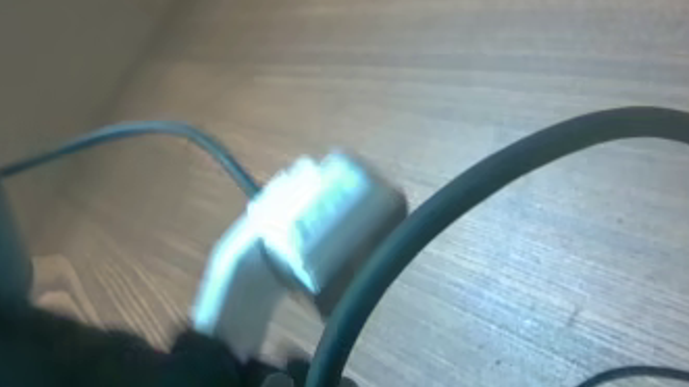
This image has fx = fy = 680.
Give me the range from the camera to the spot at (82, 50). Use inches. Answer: 34 inches.
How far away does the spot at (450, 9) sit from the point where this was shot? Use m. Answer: 0.54 meters.
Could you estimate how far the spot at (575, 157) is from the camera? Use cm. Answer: 41 centimeters.
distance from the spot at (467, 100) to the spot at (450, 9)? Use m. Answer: 0.10 meters.
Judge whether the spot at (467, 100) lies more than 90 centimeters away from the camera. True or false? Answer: False.
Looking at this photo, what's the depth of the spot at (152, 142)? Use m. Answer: 0.77 meters.
